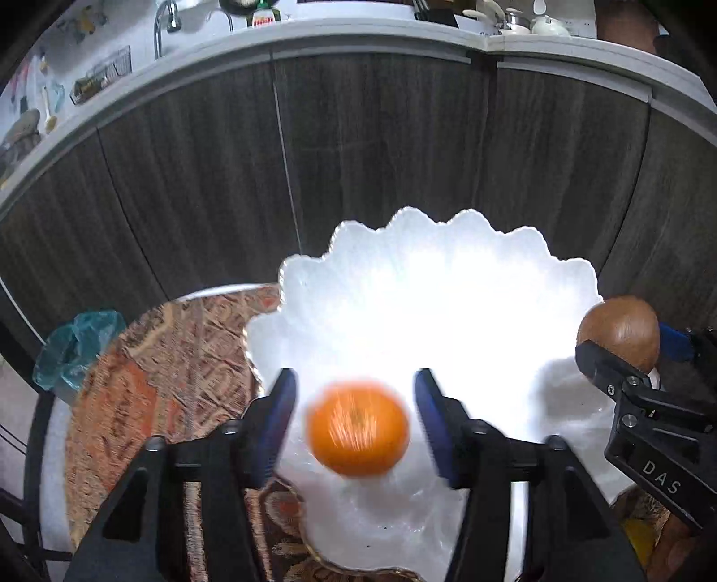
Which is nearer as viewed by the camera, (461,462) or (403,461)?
(461,462)

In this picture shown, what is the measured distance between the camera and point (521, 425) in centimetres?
15.6

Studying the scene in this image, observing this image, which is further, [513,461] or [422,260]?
[422,260]

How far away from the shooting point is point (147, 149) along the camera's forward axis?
36.9 cm

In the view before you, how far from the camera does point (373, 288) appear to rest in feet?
0.77

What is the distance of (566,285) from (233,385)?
0.29 metres

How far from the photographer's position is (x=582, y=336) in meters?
0.12

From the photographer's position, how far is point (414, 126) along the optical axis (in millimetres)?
470

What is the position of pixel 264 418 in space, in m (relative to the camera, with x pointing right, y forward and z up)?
(-0.029, 0.080, -0.037)

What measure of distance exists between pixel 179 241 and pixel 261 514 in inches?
23.76

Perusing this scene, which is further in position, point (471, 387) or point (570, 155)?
point (570, 155)

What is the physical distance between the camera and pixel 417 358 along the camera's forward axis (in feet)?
0.67

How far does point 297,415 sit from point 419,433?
0.08m

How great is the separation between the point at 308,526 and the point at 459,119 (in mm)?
667

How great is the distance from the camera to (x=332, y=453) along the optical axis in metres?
0.08

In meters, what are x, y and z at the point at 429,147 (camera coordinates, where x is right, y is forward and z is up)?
(0.158, 0.508, 0.336)

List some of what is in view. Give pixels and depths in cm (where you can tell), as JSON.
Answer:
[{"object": "patterned cloth", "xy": [179, 349], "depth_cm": 22.0}, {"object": "teal bag", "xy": [76, 349]}, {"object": "mandarin", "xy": [359, 432], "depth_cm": 8.1}, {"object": "white scalloped bowl", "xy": [430, 305], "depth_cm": 23.3}]

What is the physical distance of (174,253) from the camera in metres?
0.55
